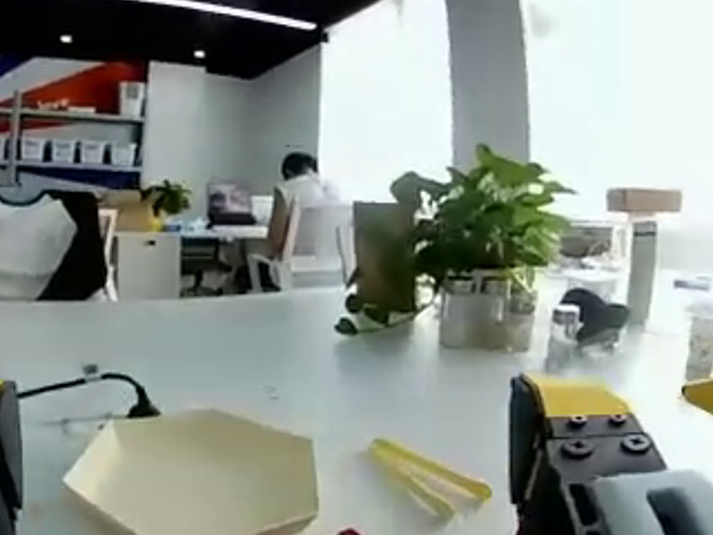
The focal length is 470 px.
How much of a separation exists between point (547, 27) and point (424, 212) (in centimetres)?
211.8

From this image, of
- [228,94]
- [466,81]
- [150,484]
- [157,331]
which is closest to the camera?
[150,484]

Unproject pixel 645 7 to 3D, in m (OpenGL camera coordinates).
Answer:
(1.547, 1.170, -1.775)

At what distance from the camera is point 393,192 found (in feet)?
3.057

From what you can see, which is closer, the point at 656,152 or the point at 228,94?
the point at 656,152

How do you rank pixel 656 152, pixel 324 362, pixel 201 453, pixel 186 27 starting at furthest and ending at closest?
pixel 186 27, pixel 656 152, pixel 324 362, pixel 201 453

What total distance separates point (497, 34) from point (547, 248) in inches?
88.47

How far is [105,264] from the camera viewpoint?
1006 millimetres

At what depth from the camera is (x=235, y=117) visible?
506.6 cm

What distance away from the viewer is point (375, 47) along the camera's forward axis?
11.745ft

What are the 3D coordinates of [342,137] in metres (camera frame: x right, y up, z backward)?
(-0.115, 1.140, -4.011)

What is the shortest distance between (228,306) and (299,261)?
59.21 inches

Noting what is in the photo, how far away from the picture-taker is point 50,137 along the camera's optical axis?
12.859ft

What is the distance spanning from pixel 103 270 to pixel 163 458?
0.756 metres

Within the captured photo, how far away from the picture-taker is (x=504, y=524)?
0.332 meters

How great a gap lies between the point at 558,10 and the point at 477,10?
0.621 meters

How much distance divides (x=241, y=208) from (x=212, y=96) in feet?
7.477

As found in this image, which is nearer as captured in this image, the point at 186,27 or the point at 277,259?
the point at 277,259

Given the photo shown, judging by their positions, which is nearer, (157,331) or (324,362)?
(324,362)

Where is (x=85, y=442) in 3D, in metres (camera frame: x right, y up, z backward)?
(-0.257, -0.190, -0.392)

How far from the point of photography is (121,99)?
4.284 metres

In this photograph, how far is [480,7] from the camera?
2.622 m

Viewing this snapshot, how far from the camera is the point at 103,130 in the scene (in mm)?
4270
